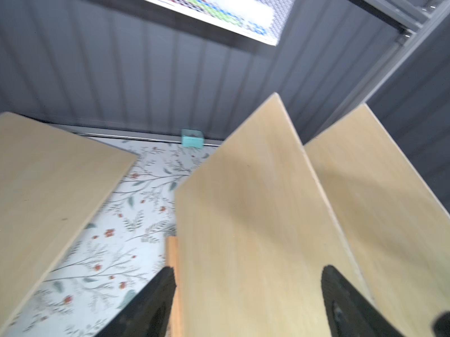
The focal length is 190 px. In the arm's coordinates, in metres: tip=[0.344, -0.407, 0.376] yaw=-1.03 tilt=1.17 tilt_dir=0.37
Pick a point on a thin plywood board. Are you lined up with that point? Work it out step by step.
Thin plywood board: pixel (422, 266)
Going straight down, the gripper lands at: (180, 311)
Error right in the picture ≈ 0.299 m
Error up in the picture ≈ 0.045 m
Picture right, in the arm's axes = (cos(yaw), sin(yaw)) = (cos(-1.03), sin(-1.03)) = (0.515, -0.857)
Picture up, in the arm's axes = (-sin(yaw), cos(yaw)) = (0.857, 0.515)
Move = error right · picture right + error up · picture up = 0.299 · (0.515, -0.857) + 0.045 · (0.857, 0.515) = (0.193, -0.233) m
Target = tip + move = (0.344, -0.407) + (0.193, -0.233) = (0.537, -0.640) m
Length of the move = √(0.193² + (-0.233)²) = 0.303 m
Lined up (within 0.02 m)? 0.303 ≥ 0.02, so no
